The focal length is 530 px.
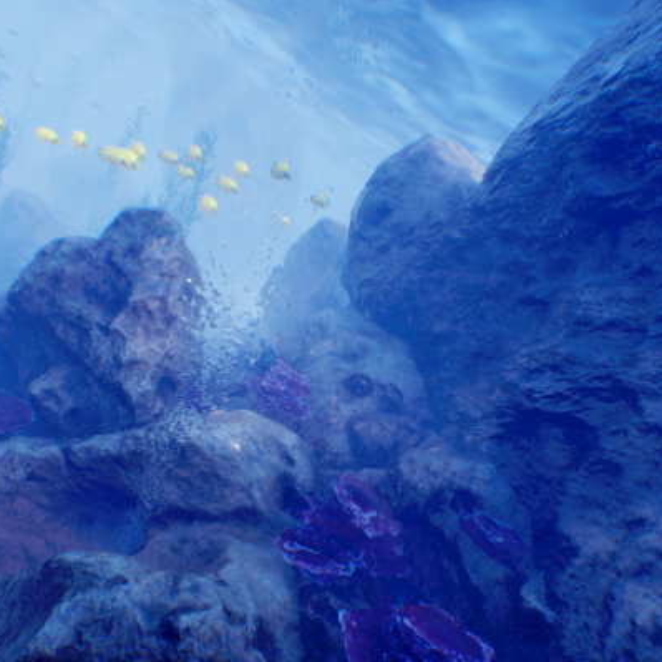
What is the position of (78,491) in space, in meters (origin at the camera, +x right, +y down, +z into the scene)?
(-3.34, 2.15, 6.86)

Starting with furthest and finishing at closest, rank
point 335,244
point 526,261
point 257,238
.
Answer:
1. point 257,238
2. point 335,244
3. point 526,261

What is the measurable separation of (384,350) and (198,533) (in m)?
5.08

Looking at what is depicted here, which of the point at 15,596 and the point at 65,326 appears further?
the point at 65,326

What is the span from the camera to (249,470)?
6390mm

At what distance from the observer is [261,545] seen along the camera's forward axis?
5.94m

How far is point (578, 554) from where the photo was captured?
17.6 ft

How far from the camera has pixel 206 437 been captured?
6.44 m

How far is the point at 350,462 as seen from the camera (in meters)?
7.97

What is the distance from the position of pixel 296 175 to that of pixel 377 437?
118 feet

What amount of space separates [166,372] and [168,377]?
158 millimetres

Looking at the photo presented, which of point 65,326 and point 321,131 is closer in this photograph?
point 65,326

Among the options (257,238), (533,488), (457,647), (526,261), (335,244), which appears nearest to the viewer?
(457,647)

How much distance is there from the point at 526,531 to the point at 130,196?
36.7 m

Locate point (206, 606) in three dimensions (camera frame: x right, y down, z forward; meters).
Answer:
(-1.05, 2.32, 4.22)

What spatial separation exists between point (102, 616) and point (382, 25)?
64.8 feet

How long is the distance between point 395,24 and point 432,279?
12.7 m

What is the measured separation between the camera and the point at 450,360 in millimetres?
8763

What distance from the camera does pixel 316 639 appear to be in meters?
5.16

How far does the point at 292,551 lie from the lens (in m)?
5.81

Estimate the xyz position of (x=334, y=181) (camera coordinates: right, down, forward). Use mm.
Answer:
(518, -20463, 77789)

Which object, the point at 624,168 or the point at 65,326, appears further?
the point at 65,326

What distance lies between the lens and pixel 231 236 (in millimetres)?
41231
